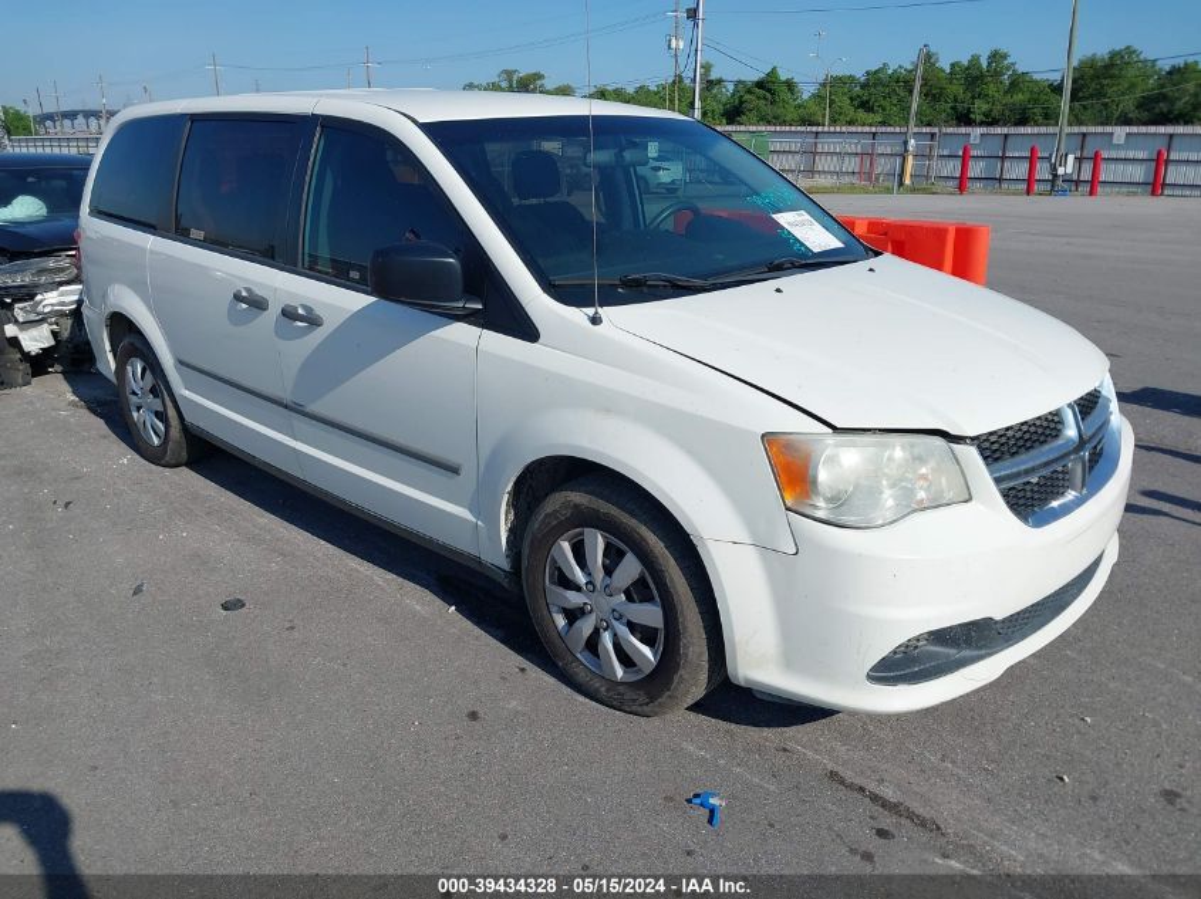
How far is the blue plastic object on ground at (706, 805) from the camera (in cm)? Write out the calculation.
Endpoints: (691, 794), (720, 823)
Real size: about 11.7 cm
Size in the image = sqrt((720 - 691)^2 + (823 - 794)^2) = 41 px
Focal length: about 1030 px
Depth = focal length * real size / size in the image = 1030 * 11.7 / 41 = 293.9 cm
